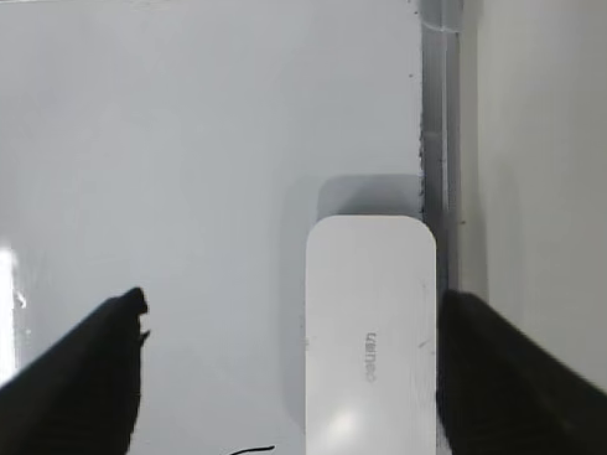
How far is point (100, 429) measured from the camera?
9.6 cm

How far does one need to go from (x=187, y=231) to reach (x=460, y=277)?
0.474ft

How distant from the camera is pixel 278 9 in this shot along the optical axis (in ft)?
1.015

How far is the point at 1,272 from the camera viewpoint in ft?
1.101

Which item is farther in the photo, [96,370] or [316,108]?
[316,108]

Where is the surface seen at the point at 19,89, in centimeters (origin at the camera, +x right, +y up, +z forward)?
(-15.4, 7.5, 32.6)

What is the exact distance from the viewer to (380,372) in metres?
0.290

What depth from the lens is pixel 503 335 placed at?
99 millimetres

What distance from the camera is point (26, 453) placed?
0.074 meters

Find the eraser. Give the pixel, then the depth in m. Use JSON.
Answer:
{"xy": [371, 350], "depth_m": 0.290}

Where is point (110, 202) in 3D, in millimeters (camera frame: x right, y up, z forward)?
(-104, 13, 327)

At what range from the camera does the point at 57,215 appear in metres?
0.330

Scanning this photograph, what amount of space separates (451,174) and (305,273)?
9.1cm

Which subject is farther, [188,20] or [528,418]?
[188,20]

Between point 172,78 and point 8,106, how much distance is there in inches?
3.67

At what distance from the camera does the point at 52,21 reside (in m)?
0.321

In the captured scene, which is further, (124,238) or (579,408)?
(124,238)

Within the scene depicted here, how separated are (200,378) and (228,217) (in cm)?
8.8
